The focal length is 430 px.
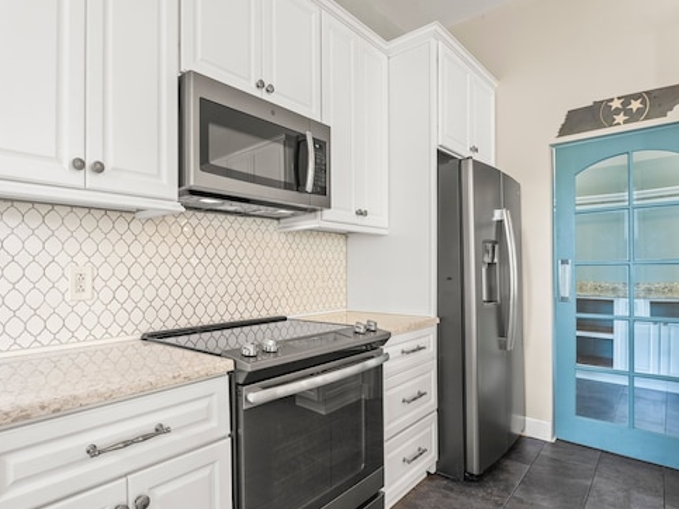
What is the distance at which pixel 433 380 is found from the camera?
249cm

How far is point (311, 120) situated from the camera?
6.53 ft

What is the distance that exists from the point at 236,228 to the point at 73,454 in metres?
1.28

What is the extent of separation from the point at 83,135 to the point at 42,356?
0.72 metres

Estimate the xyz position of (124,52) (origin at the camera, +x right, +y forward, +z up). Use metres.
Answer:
(-0.69, 1.34, 0.64)

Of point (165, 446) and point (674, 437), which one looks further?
point (674, 437)

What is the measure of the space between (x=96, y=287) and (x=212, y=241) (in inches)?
22.1

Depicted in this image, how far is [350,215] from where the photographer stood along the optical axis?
2369mm

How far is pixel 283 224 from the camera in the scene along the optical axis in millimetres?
2274

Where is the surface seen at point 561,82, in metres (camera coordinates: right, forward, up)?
(1.48, 3.03, 1.16)

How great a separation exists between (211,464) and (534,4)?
3488 mm

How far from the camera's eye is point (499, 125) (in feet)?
10.7

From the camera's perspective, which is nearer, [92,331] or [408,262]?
[92,331]

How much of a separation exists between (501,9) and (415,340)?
258cm

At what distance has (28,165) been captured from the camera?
1.13m

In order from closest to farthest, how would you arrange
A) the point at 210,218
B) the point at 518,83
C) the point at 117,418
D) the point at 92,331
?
the point at 117,418, the point at 92,331, the point at 210,218, the point at 518,83

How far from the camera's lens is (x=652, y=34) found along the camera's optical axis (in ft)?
8.93

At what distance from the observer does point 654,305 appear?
2.72 meters

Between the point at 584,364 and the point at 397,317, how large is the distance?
1.42 metres

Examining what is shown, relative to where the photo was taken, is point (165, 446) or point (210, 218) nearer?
point (165, 446)

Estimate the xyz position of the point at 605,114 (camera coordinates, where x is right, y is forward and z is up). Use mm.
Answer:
(1662, 2859, 881)

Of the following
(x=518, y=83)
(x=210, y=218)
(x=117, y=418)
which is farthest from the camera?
(x=518, y=83)

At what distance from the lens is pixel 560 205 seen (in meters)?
3.03
